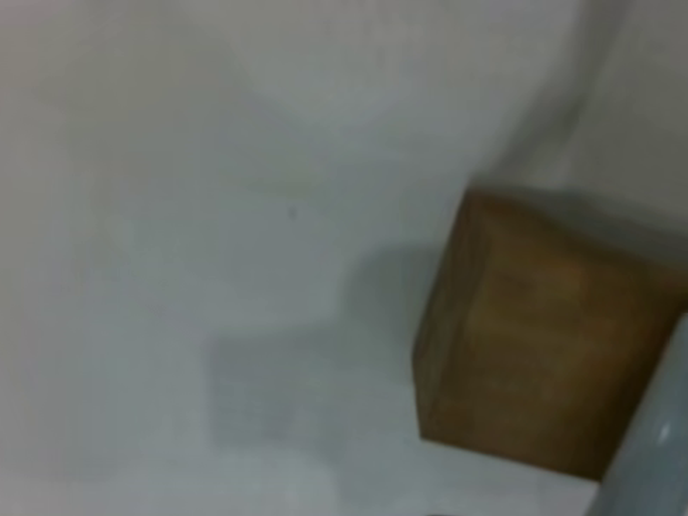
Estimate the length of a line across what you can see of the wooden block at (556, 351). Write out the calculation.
Physical size ≈ 3.7 cm
Opposite edges: (429, 303), (645, 385)
Size in pixels = sqrt((645 - 429)^2 + (385 - 303)^2) = 231 px
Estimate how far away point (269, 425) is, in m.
0.165
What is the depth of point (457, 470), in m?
0.166
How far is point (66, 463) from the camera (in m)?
0.173
